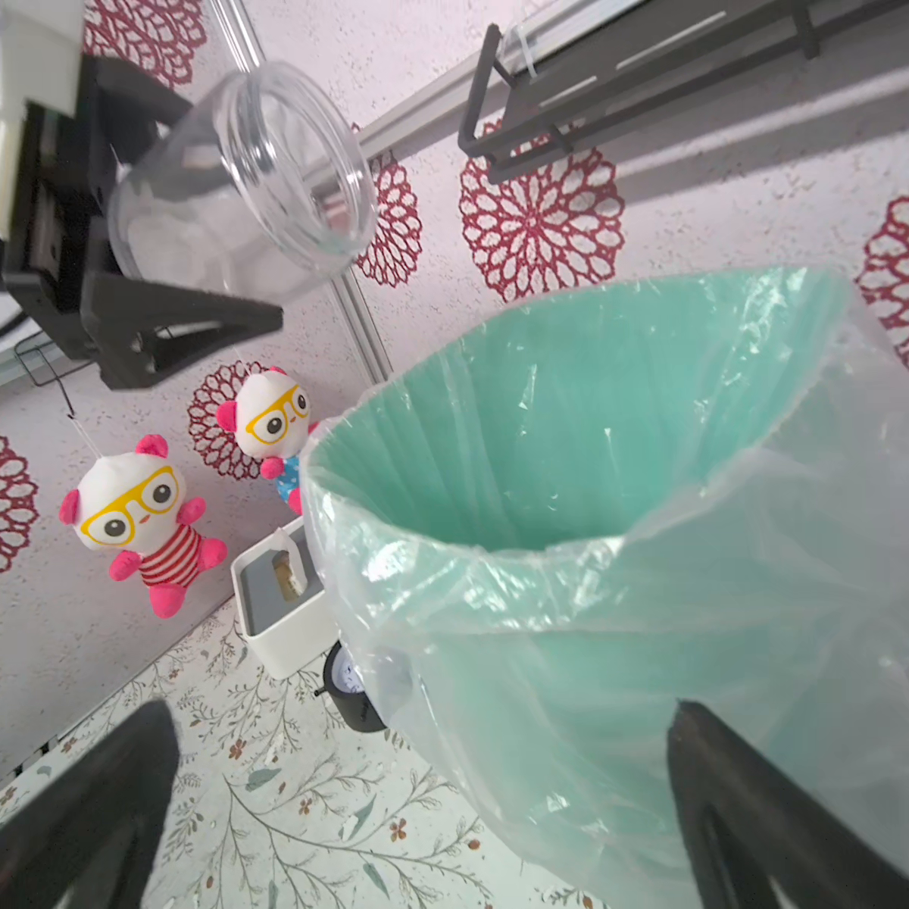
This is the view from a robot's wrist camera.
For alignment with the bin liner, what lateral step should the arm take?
82 mm to the right

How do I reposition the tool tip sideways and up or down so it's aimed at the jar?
74 mm to the left and 75 mm up

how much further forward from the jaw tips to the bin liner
39 mm

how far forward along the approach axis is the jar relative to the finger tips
153 mm

